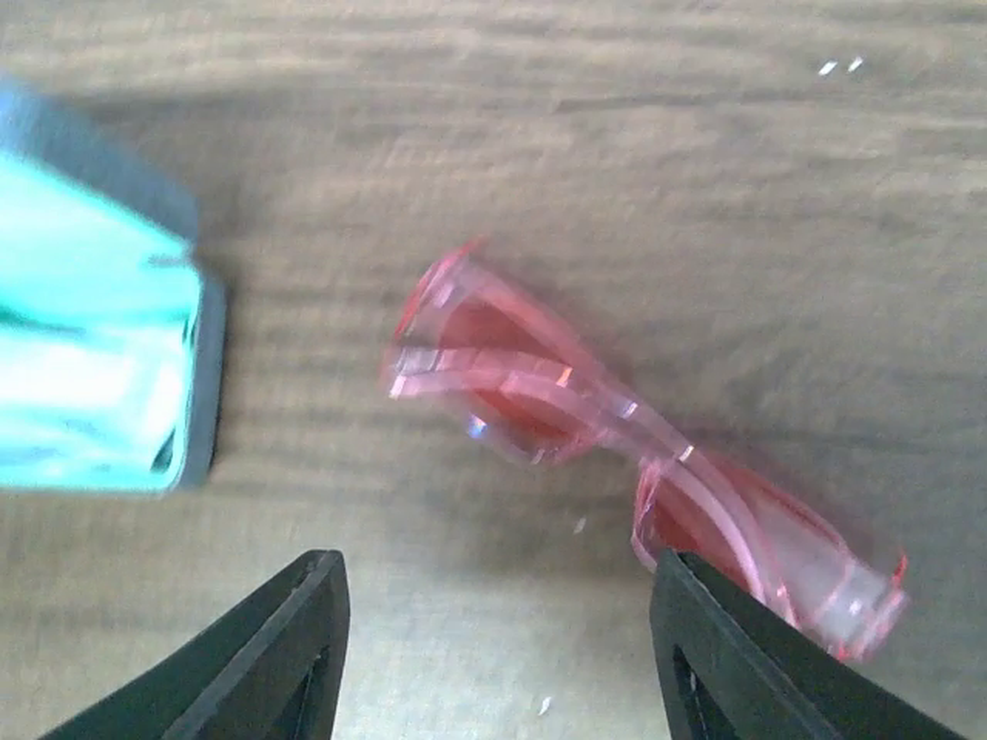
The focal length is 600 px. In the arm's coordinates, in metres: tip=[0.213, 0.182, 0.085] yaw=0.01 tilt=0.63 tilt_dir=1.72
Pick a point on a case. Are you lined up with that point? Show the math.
Case: at (97, 247)
Spot straight below the gripper: (526, 542)
Error right in the image ≈ -0.123 m
Error up in the image ≈ 0.083 m
Image right, in the arm's axes = (cos(yaw), sin(yaw)) = (cos(0.01), sin(0.01)) = (1.000, 0.010)
Image up, in the arm's axes = (-sin(yaw), cos(yaw)) = (-0.010, 1.000)
Move = error right × image right + error up × image up = -0.123 × (1.000, 0.010) + 0.083 × (-0.010, 1.000) = (-0.124, 0.082) m
New position = tip + move = (0.213, 0.182) + (-0.124, 0.082) = (0.089, 0.264) m
Distance to move = √((-0.124)² + 0.082²) = 0.149 m
Lined up (within 0.02 m)? 0.149 ≥ 0.02, so no
